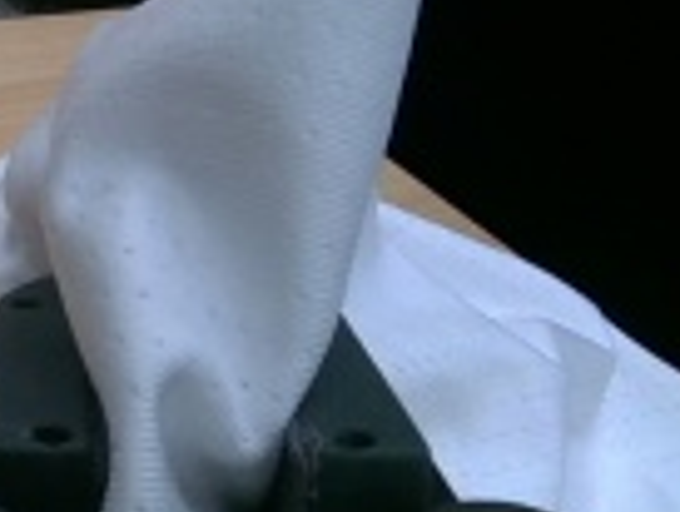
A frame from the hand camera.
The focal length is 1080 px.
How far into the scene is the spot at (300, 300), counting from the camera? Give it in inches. about 3.5 in
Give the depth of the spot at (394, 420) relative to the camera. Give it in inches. about 3.4 in
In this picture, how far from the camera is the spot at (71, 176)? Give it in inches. about 3.6 in
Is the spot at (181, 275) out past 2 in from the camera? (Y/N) Y
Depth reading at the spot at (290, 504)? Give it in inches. about 3.3 in
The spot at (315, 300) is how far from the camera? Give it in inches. about 3.6 in
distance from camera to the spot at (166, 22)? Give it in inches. about 3.7 in
